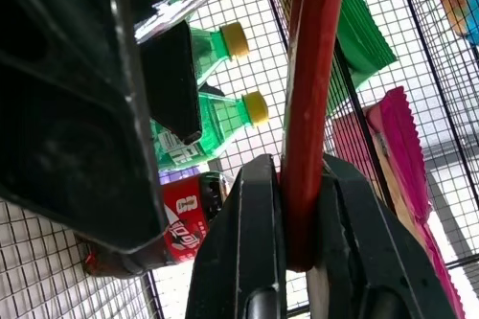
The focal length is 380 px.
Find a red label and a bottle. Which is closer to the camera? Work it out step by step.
Red label: at (186, 231), depth ~ 25.8 cm
Bottle: at (224, 116), depth ~ 32.2 cm
Depths: 25.8 < 32.2
Closer to the camera: red label
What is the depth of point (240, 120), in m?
0.328
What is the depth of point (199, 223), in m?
0.258
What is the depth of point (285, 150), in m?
0.073
